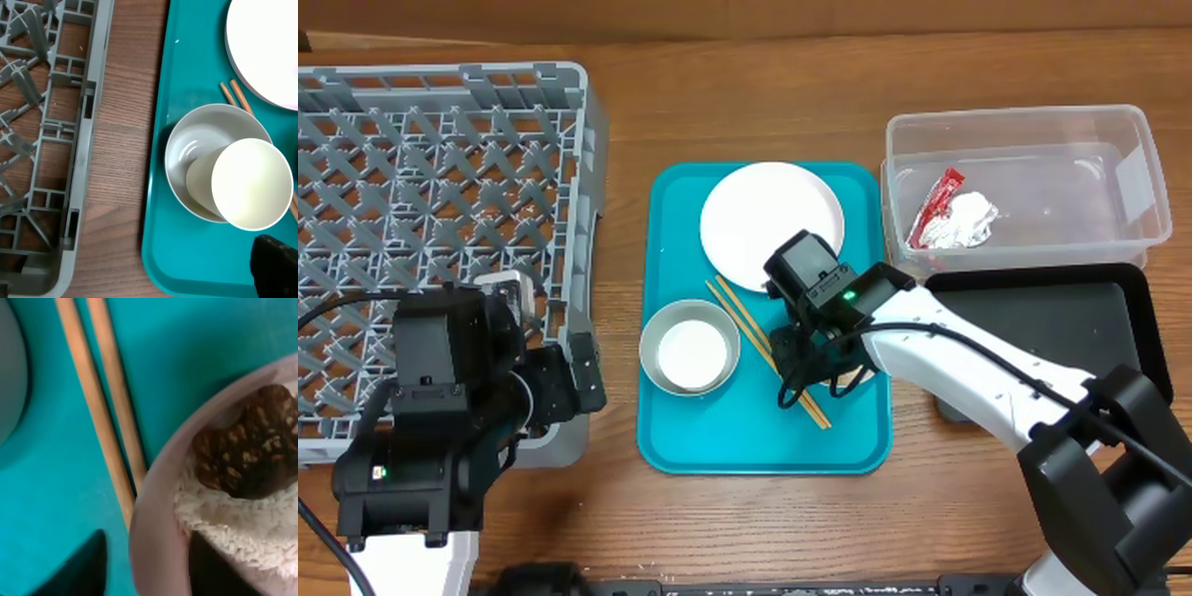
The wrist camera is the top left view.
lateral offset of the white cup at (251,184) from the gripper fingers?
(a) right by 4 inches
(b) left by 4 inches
(a) right by 4 inches
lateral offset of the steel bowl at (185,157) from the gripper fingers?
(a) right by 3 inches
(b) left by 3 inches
(a) right by 3 inches
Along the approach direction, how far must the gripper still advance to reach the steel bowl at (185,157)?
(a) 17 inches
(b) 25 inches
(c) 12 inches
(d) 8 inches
(d) 8 inches
